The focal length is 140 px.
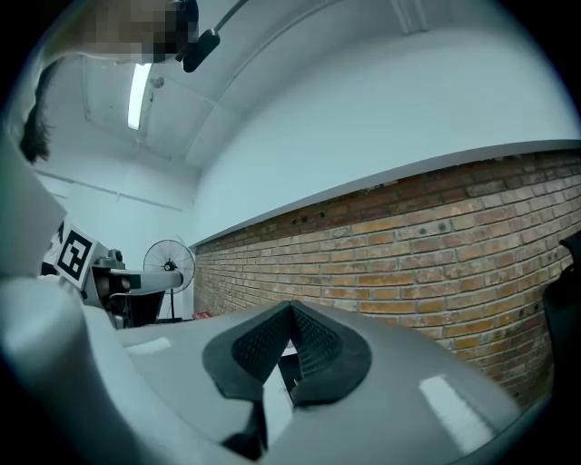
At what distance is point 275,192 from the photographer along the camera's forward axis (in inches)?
32.98

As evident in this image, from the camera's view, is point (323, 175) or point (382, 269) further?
point (323, 175)

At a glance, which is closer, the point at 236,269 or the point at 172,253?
the point at 236,269

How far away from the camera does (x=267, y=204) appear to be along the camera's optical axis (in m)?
0.867

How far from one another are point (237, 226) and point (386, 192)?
1.078 m

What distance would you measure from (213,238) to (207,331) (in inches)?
70.77

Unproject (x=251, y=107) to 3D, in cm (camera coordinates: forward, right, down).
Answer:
(151.8, -56.0, -178.0)

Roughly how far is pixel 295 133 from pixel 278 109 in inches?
22.86

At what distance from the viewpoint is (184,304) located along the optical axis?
2030mm

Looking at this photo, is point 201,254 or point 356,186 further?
point 201,254

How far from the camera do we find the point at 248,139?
1317 millimetres

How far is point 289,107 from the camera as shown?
96.1 cm

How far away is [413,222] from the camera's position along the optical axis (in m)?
0.467

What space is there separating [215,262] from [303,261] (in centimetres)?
131.3

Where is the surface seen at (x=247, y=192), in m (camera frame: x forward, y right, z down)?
(1.073, -0.352, -0.333)

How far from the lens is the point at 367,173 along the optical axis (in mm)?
499

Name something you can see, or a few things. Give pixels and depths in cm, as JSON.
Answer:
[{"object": "standing fan", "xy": [169, 266], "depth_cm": 164.4}]

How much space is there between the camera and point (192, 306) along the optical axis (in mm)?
2115
